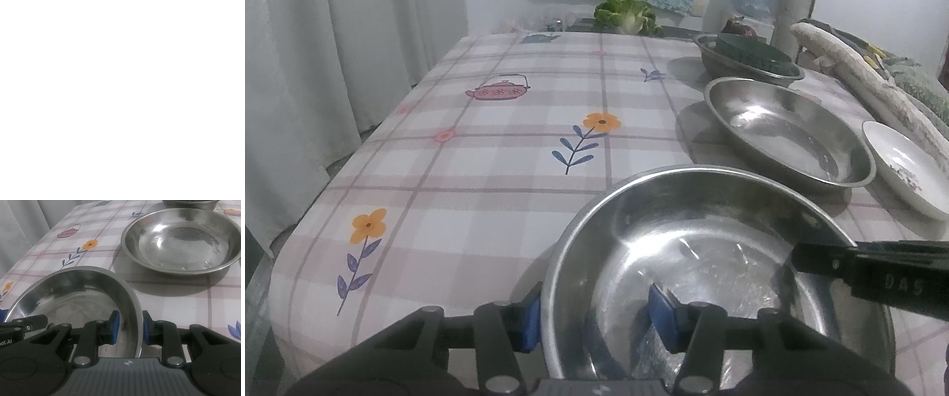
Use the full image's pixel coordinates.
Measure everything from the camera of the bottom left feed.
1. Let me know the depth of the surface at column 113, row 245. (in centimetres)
Roughly 28.8 cm.
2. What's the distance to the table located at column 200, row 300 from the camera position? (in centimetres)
Approximately 16.7 cm.
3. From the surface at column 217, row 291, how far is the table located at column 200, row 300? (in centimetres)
I'd say 2.7 cm.
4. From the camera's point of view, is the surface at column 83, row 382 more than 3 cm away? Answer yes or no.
Yes.
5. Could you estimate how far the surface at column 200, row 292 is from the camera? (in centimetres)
The depth is 17.4 cm.
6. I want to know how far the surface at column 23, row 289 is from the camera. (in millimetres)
Approximately 277 mm.
